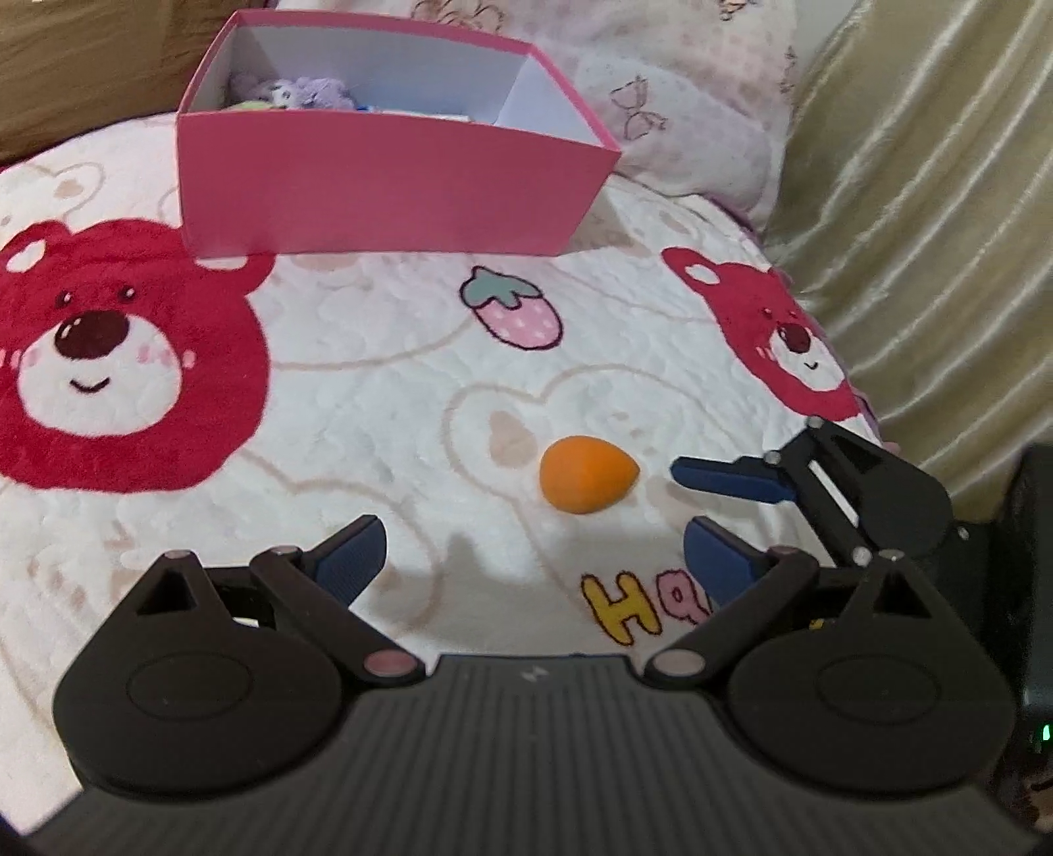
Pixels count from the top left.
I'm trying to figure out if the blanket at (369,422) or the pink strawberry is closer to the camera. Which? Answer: blanket
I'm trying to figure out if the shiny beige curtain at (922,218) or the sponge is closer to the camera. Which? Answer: sponge
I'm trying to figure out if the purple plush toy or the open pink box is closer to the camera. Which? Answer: open pink box
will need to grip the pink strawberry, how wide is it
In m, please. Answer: 0.076
